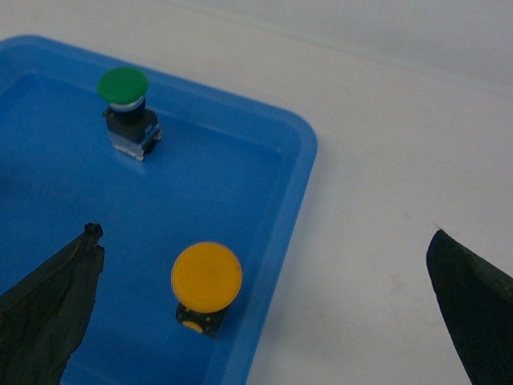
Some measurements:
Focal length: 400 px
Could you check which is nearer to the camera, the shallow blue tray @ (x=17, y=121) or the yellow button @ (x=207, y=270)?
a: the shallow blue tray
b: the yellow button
b
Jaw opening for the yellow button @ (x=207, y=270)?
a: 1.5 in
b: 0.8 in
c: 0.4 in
a
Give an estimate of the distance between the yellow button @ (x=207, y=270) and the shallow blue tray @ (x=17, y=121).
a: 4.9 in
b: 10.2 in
b
